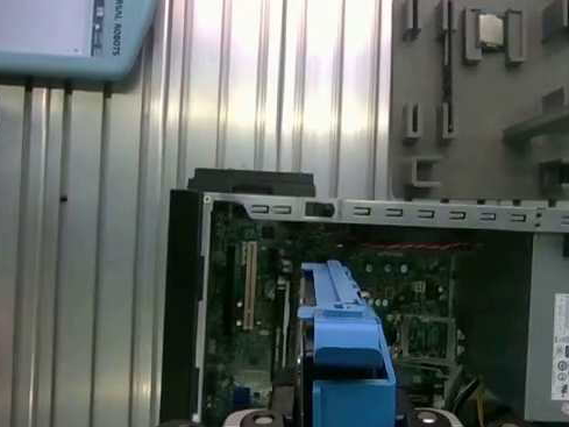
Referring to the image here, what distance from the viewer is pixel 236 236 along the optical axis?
0.466m

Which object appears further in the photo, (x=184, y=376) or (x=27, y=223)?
(x=27, y=223)

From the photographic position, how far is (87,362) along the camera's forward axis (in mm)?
485

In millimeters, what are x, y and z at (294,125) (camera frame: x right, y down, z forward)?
(11, -93, 487)

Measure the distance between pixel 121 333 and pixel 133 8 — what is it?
12.80 inches

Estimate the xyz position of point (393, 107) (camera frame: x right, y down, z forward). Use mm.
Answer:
(115, -111, 478)

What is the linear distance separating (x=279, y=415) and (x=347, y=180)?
0.388 metres

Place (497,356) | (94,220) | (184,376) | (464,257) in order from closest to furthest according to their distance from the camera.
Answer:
(184,376)
(497,356)
(464,257)
(94,220)

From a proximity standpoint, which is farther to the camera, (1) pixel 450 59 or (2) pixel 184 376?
(1) pixel 450 59

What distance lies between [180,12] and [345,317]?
0.447 m

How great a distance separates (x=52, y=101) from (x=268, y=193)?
0.983 feet

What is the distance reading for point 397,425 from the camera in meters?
0.118

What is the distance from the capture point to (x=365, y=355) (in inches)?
4.64

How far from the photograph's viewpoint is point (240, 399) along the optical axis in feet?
1.516

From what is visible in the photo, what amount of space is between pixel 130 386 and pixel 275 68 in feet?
1.198

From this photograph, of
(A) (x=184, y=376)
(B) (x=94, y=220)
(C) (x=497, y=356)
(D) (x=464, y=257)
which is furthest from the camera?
(B) (x=94, y=220)

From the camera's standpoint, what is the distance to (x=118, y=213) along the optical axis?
0.487 m

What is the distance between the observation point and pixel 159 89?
0.488 metres

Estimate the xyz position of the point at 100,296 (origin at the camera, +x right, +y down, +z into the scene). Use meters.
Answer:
(-0.190, 0.086, 0.486)

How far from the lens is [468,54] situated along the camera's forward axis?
469 millimetres

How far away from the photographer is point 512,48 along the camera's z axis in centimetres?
47.1

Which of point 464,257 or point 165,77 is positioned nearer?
point 464,257

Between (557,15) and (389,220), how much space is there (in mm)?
323
